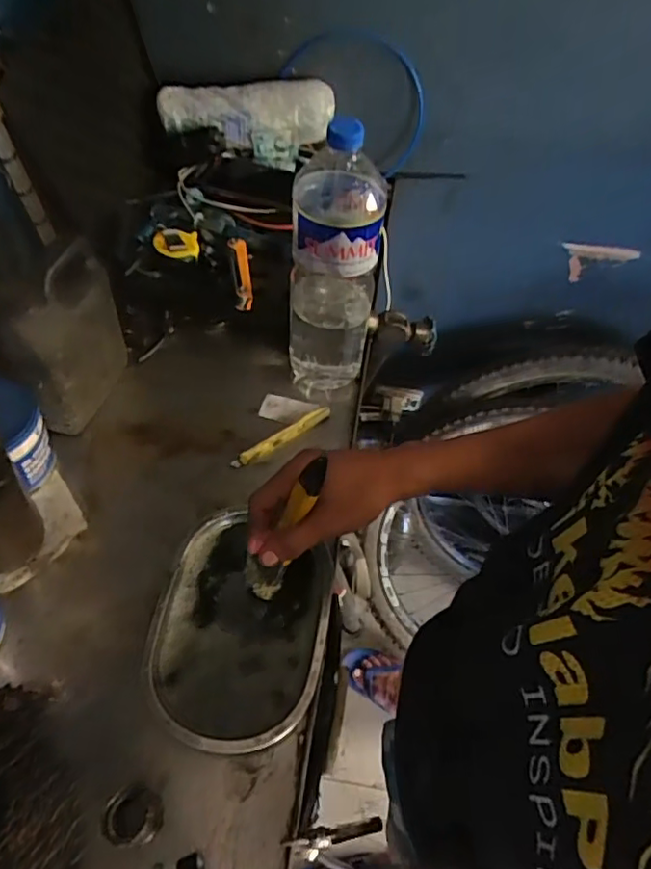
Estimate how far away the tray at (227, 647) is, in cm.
54.6
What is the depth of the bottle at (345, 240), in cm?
62.7
